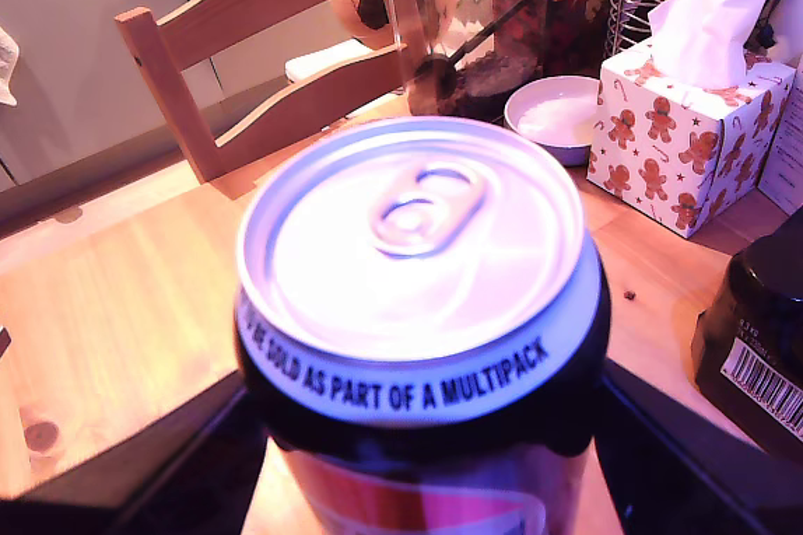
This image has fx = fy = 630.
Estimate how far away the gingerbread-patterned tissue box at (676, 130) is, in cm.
52.9
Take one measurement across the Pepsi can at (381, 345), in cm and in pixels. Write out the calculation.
Real span ≈ 5.4 cm
Edge pixels: (237, 345), (606, 345)
Span in pixels = 606 − 237 = 369 px
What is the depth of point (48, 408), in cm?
48.8
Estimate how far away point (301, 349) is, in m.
0.082
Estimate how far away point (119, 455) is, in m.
0.088
